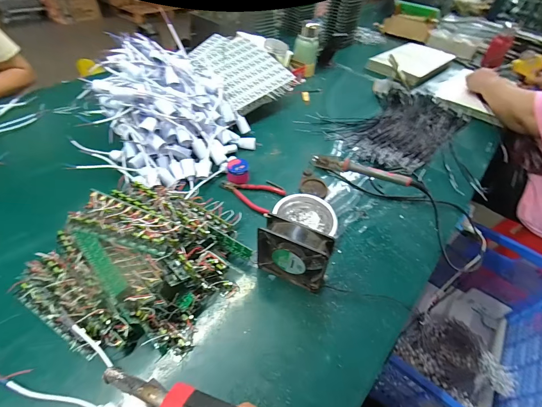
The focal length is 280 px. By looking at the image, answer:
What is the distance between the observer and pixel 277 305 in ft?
1.580

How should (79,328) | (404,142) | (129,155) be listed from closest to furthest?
(79,328), (129,155), (404,142)

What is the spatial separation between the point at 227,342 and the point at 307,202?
0.311m

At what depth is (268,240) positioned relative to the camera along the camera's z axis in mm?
459

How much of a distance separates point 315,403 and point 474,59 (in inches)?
66.43

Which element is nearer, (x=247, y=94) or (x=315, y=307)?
(x=315, y=307)

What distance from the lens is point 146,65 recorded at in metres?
0.646

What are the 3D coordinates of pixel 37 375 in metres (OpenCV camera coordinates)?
(-0.328, 0.241, 0.391)

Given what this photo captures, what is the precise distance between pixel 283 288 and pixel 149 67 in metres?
0.576

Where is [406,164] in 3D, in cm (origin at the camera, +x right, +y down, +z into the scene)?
(35.0, -10.1, 72.0)

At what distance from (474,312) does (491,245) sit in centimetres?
32.0

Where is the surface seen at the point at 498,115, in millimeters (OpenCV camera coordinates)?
(760, -295, 932)

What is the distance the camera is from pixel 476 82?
39.88 inches

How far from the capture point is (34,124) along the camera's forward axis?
77.1 cm

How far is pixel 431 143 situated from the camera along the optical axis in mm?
808

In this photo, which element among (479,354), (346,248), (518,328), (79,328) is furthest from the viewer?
(518,328)

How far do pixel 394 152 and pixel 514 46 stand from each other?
3.670ft

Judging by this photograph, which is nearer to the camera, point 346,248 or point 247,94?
point 346,248

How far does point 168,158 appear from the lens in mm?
668

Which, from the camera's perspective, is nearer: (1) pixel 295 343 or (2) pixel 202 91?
(1) pixel 295 343

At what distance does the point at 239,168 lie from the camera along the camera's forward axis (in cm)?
65.4

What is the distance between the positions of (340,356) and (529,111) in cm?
90.2

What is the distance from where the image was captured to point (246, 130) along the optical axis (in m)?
0.791
